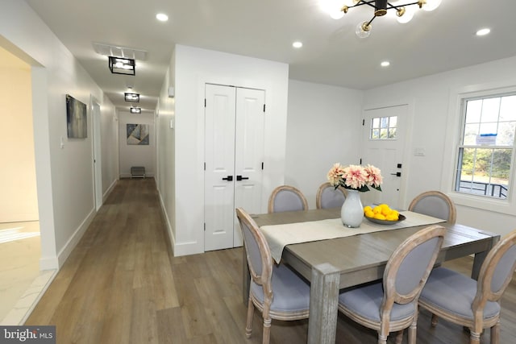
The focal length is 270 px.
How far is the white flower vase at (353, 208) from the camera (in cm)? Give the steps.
Edges: (352, 189), (352, 227)
Physical size ≈ 28.4 cm
Apparent size = 227 − 189 = 38 px
Distance = focal length × physical size ÷ apparent size = 270 × 28.4 ÷ 38 = 201.8 cm
